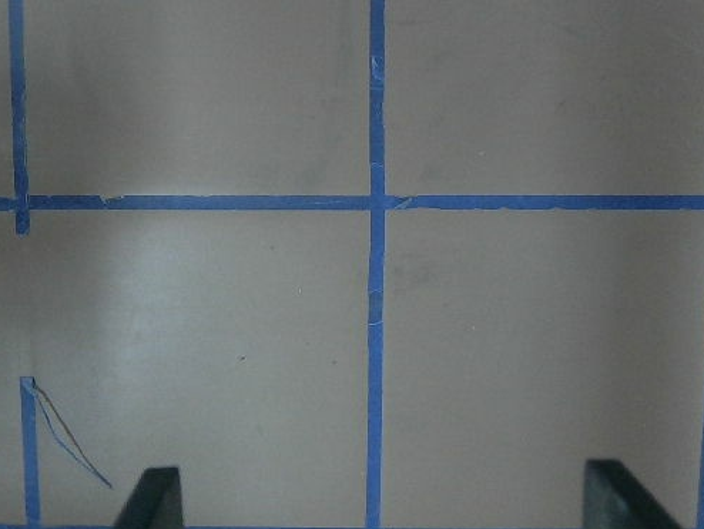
Q: Checking: how far is the spot at 416,427 from my camera right now, in cm? Number only.
A: 47.9
Q: What's the camera depth reading for the spot at 579,304, in cm? Number only.
A: 47.0
Q: distance from camera to the spot at 205,113, in cm? Number only.
A: 44.4
Q: Can you tell how far the spot at 436,456 is from the camera, in cm? Number only.
A: 48.2
